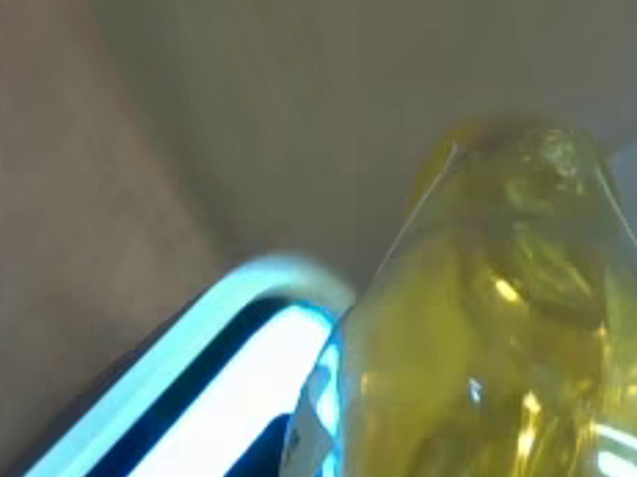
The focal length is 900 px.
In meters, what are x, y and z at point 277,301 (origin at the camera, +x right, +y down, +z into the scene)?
(-0.008, 0.013, 0.206)

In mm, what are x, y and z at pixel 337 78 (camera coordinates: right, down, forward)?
(7, -53, 298)

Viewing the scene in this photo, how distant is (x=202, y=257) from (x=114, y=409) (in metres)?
0.135

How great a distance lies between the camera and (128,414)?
7.39 inches

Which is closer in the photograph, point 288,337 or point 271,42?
point 288,337

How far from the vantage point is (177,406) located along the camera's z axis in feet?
0.632

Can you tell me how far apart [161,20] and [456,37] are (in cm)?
12.6

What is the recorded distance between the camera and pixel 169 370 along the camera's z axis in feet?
0.635

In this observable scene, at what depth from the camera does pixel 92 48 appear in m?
0.331

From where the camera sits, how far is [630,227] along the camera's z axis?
23.9 centimetres

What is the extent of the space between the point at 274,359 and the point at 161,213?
0.414 ft

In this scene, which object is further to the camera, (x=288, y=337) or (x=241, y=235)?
(x=241, y=235)

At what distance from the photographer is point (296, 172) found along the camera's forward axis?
0.314 m

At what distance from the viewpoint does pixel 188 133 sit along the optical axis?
33.9cm

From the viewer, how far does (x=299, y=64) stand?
0.307 metres

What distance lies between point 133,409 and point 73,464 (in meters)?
0.014

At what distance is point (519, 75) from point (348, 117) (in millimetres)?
64

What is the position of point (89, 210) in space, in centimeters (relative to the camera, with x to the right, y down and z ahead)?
(-6.8, -1.0, 29.9)

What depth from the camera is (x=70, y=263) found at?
28.7cm
